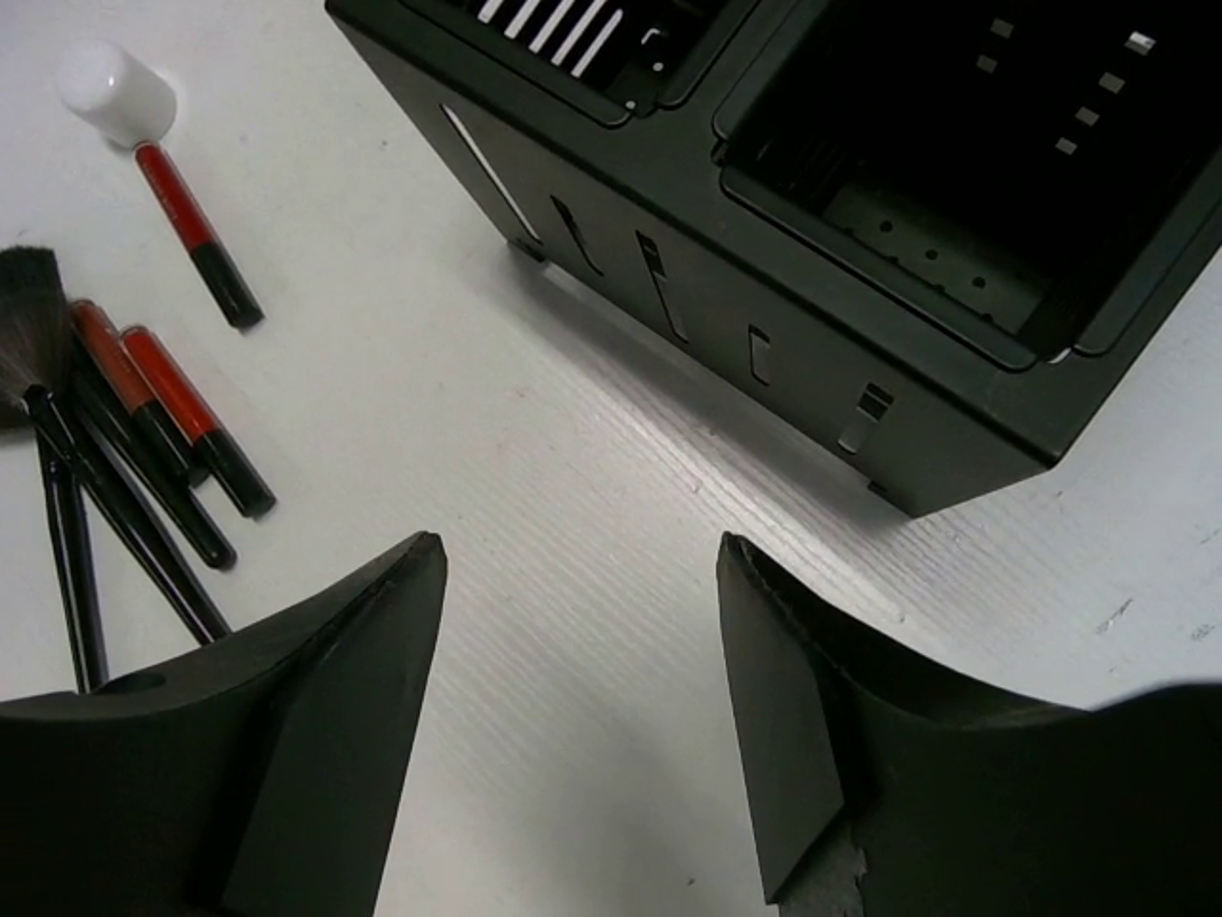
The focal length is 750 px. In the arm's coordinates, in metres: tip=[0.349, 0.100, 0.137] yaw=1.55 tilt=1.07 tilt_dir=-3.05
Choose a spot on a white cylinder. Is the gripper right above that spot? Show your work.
White cylinder: pixel (104, 85)
Spot straight below the gripper: (660, 575)
Error right in the picture ~ -0.233 m
Error up in the picture ~ 0.205 m
Picture right, in the arm's axes = (cos(yaw), sin(yaw)) = (cos(1.55), sin(1.55)) = (0.021, 1.000)
Picture up, in the arm's axes = (-sin(yaw), cos(yaw)) = (-1.000, 0.021)
Move = error right * picture right + error up * picture up = -0.233 * (0.021, 1.000) + 0.205 * (-1.000, 0.021) = (-0.210, -0.229) m
New position = tip + move = (0.349, 0.100) + (-0.210, -0.229) = (0.139, -0.129) m
Length of the move = sqrt((-0.210)**2 + (-0.229)**2) = 0.311 m
Lined up (within 0.02 m)? 0.311 >= 0.02, so no
